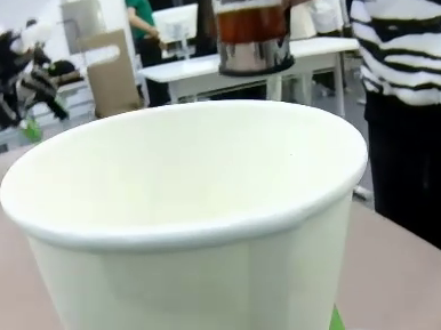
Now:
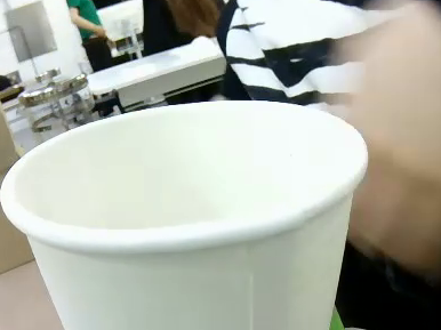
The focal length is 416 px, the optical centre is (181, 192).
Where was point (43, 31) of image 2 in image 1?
[97, 27]
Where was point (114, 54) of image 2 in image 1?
[164, 55]
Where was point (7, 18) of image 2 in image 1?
[62, 11]
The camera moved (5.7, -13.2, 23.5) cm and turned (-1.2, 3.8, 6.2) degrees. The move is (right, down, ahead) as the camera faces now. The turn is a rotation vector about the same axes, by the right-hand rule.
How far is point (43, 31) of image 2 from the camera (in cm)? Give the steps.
Same point in image 1: (97, 27)
Lens distortion: too large to triangulate
Depth ~ 575.7 cm
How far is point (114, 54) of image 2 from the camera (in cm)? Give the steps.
Same point in image 1: (164, 55)
Lens distortion: too large to triangulate
Depth ~ 457.8 cm
